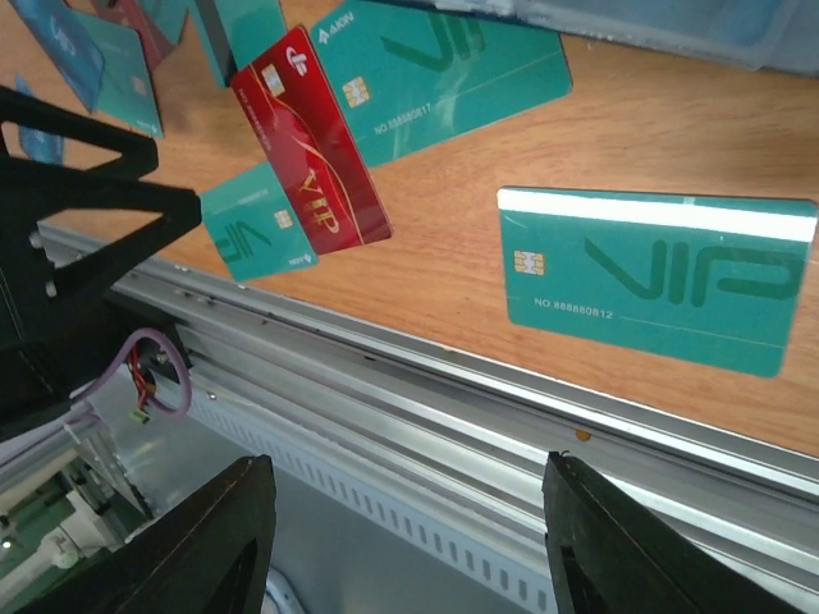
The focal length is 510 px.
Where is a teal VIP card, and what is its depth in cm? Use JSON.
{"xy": [689, 278], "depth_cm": 14.4}
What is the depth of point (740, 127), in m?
0.12
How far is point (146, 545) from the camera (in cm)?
6.1
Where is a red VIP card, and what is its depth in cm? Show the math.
Pixel: (286, 96)
Edge pixels: (266, 52), (350, 245)
Span in the image = √((350 − 266)² + (245 − 52)²) = 210 px
Actual span ≈ 8.4 cm
Distance from the camera = focal length × actual span / span in the image = 510 × 8.4 / 210 = 20.4 cm
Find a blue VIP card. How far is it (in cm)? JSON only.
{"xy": [53, 22], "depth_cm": 28.0}
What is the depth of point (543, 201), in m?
0.16
